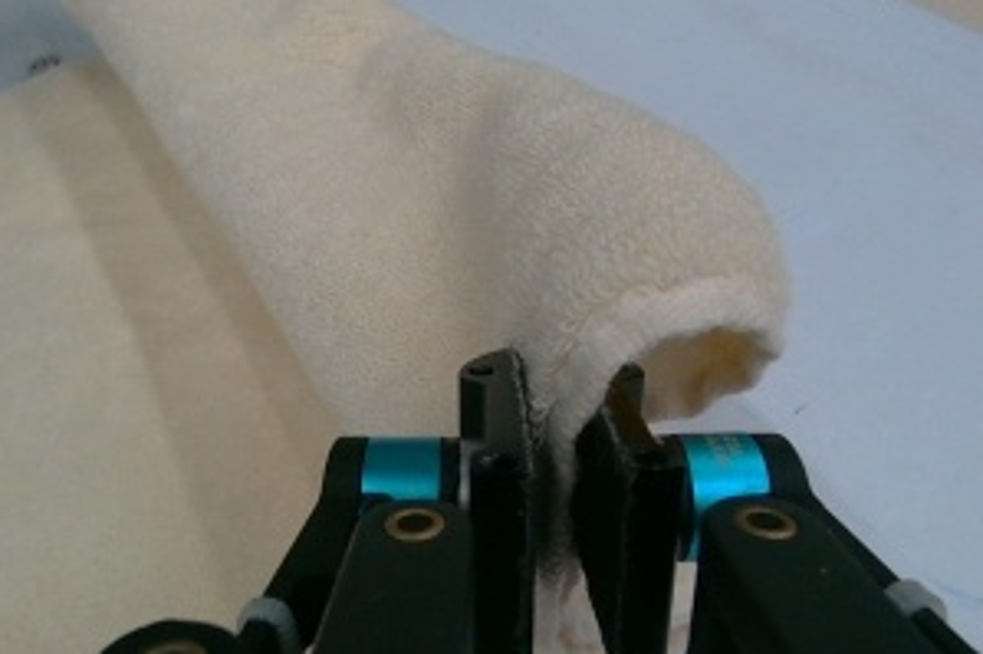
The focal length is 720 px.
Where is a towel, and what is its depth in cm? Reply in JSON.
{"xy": [461, 211], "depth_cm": 15.8}
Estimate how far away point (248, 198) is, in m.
0.189
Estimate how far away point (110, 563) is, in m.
0.192
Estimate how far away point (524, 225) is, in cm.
13.0
